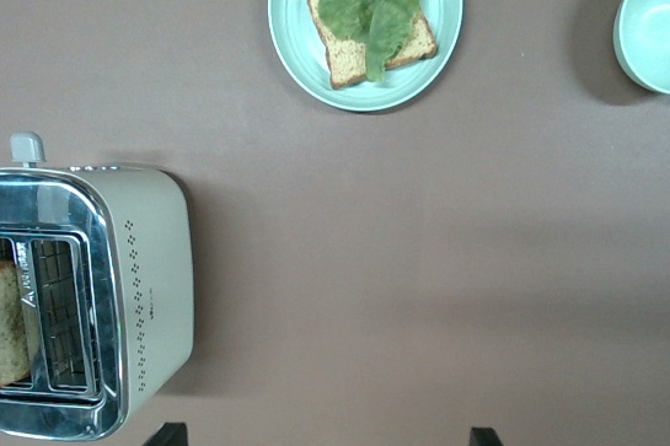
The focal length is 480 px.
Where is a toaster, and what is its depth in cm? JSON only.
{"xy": [94, 236], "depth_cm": 39.9}
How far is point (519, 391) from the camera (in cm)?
59.2
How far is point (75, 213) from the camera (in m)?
0.395
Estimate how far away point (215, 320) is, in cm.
59.6
